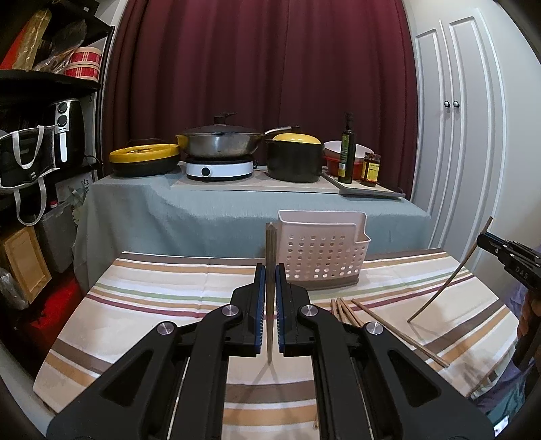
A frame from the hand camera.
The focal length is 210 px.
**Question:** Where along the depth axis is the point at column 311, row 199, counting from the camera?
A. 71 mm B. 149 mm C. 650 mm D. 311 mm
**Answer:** C

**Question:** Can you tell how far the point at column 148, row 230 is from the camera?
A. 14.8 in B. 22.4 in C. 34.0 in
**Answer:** B

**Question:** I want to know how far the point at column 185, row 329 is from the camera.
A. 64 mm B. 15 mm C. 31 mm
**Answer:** A

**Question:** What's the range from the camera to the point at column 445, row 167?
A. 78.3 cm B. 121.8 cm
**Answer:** A

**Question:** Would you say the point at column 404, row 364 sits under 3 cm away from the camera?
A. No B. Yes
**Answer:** A

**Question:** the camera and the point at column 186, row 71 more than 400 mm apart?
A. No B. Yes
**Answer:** B

